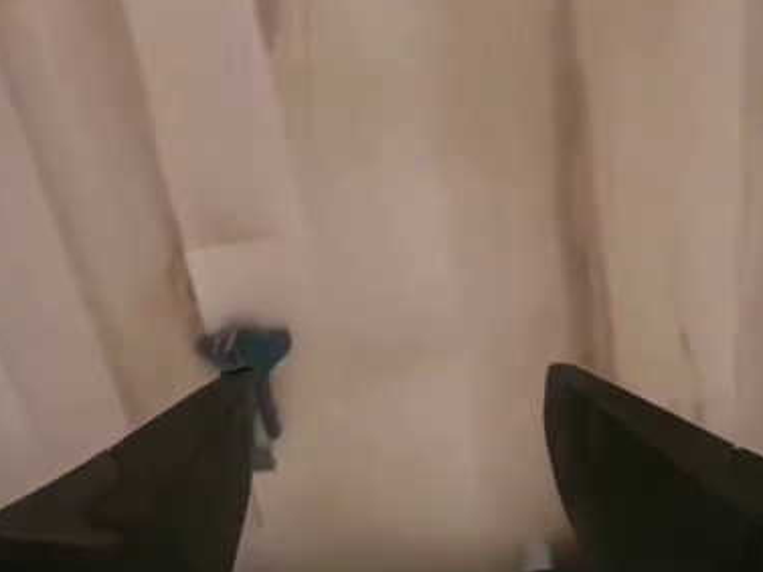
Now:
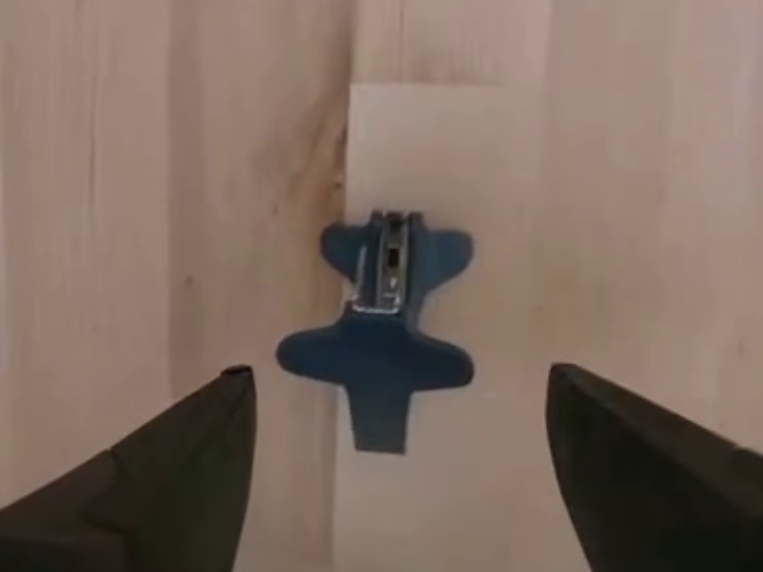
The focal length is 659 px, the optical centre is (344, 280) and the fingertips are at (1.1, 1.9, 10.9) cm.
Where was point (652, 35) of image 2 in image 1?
[364, 192]
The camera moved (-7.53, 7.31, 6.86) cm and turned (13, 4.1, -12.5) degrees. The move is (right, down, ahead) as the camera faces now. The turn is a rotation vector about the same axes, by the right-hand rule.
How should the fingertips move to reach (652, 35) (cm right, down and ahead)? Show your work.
Match in image 1: (364, 192)
Lens distortion: small
With the camera's turn undone = (364, 192) rotated by (-13, -4.1, 12.5) degrees = (319, 342)
Disparity in x = 319 − 652 = -333 px
Pixels from centre = 319 − 344 = -25 px
Depth = (focal length × move right − pixels from centre × move ahead) / disparity = (659 × (-7.53) − (-25) × 6.86) / (-333) = (-4962.27 − (-171.5)) / (-333) = -4790.77 / (-333) = 14.4 cm
Right of the camera = (x − centre x) × depth / focal length = (652 − 344) × 14.4 / 659 = 6.7 cm
Down from the camera = (y − centre y) × depth / focal length = (35 − 280) × 14.4 / 659 = -5.4 cm
Offset = (right, down, depth) − fingertips = (6.7, -5.4, 14.4) − (1.1, 1.9, 10.9) = (5.6, -7.3, 3.5) cm
Between the fingers? no
